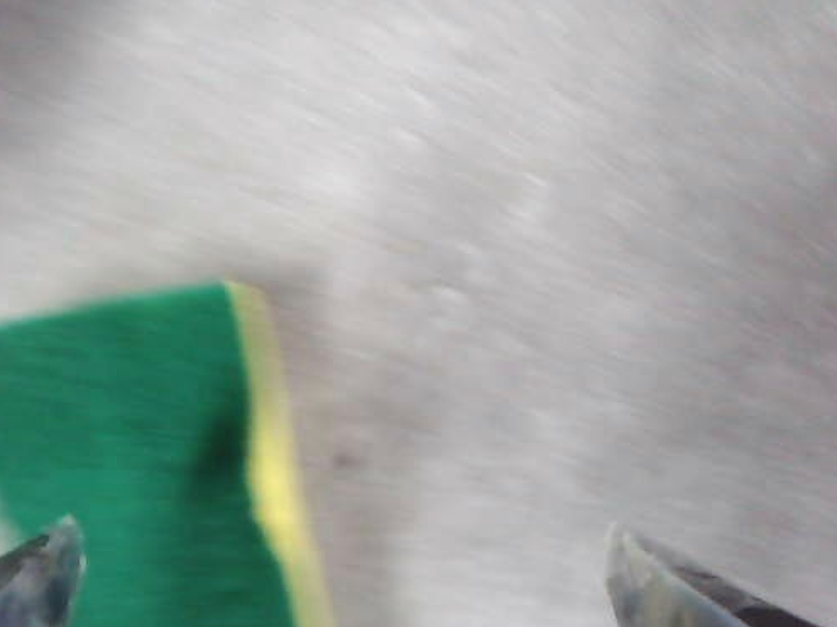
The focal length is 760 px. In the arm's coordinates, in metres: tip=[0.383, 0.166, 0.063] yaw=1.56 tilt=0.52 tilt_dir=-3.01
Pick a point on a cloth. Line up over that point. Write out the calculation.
Cloth: at (147, 536)
Where the gripper would land: (359, 537)
Error right in the picture ~ -0.047 m
Error up in the picture ~ -0.001 m
Picture right, in the arm's axes = (cos(yaw), sin(yaw)) = (cos(1.56), sin(1.56)) = (0.011, 1.000)
Picture up, in the arm's axes = (-sin(yaw), cos(yaw)) = (-1.000, 0.011)
Move = error right * picture right + error up * picture up = -0.047 * (0.011, 1.000) + (-0.001) * (-1.000, 0.011) = (0.000, -0.047) m
Target = tip + move = (0.383, 0.166) + (0.000, -0.047) = (0.383, 0.119) m
Distance to move = sqrt(0.000**2 + (-0.047)**2) = 0.047 m
Already lined up (within 0.02 m)? 0.047 >= 0.02, so no
